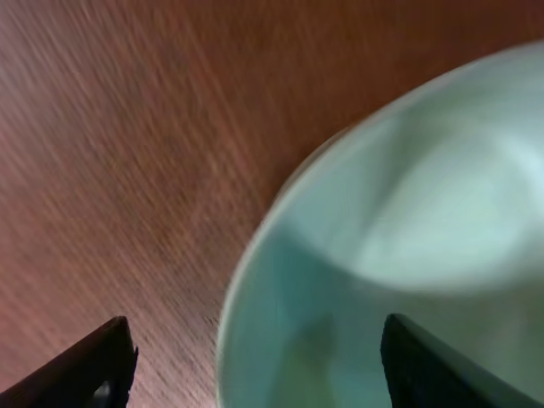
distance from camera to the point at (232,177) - 10.6 centimetres
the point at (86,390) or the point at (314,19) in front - the point at (86,390)
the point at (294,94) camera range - 10.2 centimetres
